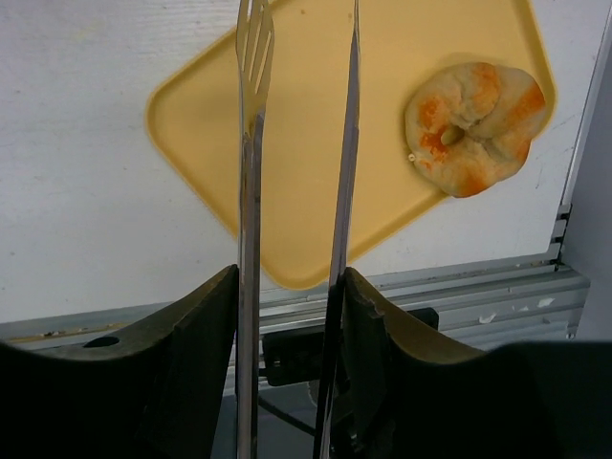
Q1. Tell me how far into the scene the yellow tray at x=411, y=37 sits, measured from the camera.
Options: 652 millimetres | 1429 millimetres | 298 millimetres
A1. 298 millimetres

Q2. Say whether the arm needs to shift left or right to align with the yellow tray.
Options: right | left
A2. right

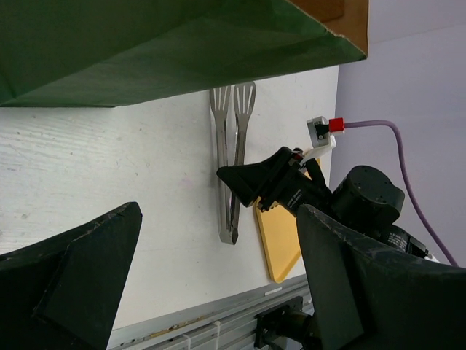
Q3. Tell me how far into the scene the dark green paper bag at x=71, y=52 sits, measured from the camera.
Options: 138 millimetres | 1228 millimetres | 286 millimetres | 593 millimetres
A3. 138 millimetres

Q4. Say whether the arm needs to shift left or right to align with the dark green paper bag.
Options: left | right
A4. left

